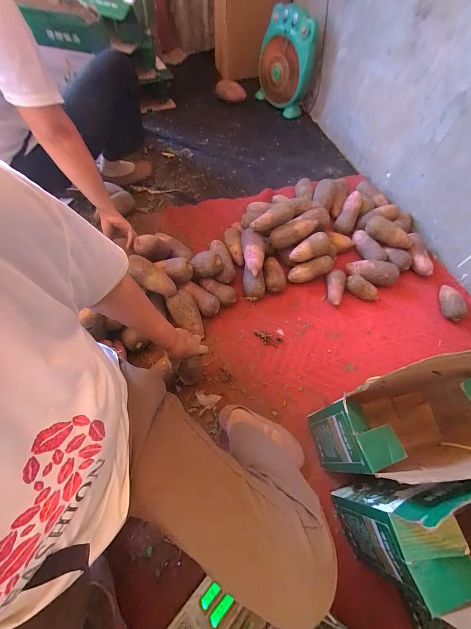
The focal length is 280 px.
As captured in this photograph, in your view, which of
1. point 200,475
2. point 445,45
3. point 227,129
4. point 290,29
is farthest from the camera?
point 227,129

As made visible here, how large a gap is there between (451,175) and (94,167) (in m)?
1.062

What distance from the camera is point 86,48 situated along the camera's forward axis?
766 millimetres

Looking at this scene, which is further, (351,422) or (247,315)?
(247,315)

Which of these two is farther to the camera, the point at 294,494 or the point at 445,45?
the point at 445,45

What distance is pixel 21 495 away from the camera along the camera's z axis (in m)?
0.218

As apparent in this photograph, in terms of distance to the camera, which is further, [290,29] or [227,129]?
[227,129]

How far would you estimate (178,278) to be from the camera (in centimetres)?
82.4

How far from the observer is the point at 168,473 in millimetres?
363

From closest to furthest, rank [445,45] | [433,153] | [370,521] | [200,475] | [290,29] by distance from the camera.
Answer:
[200,475], [370,521], [445,45], [433,153], [290,29]

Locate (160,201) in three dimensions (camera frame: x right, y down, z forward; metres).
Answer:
(-0.289, -0.437, 1.077)

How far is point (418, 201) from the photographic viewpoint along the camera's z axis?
3.359 feet

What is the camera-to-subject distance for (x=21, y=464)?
0.702 ft

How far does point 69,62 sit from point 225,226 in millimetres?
655

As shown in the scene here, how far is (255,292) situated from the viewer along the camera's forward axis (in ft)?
2.963

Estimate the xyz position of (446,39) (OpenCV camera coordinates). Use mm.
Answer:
(583, -762, 791)

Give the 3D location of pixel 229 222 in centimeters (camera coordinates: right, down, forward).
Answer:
(-2.2, -34.4, 104.9)

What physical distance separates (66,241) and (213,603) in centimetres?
72.3

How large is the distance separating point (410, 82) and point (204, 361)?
110.1 centimetres

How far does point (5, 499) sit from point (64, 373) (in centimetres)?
9.8

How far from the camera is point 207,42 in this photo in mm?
1282

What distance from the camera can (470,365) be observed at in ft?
1.908

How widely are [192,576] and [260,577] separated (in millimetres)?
397
